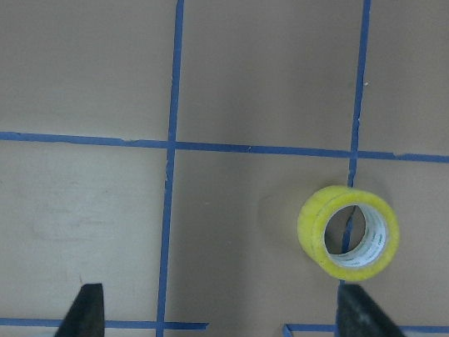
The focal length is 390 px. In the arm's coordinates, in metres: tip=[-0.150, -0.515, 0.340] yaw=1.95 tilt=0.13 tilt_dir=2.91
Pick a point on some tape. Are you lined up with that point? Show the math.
Tape: at (373, 254)
Where the gripper would land: (180, 198)
Gap right in the picture ≈ 0.238 m
Gap up in the picture ≈ -0.072 m
Picture right, in the arm's axes = (cos(yaw), sin(yaw)) = (cos(1.95), sin(1.95)) = (-0.370, 0.929)
Picture up, in the arm's axes = (-sin(yaw), cos(yaw)) = (-0.929, -0.370)
Move = gap right × picture right + gap up × picture up = 0.238 × (-0.370, 0.929) + (-0.072) × (-0.929, -0.370) = (-0.021, 0.248) m
Goal = tip + move = (-0.150, -0.515) + (-0.021, 0.248) = (-0.171, -0.267) m
Distance to move = √((-0.021)² + 0.248²) = 0.249 m
Lined up (within 0.02 m)? 0.249 ≥ 0.02, so no
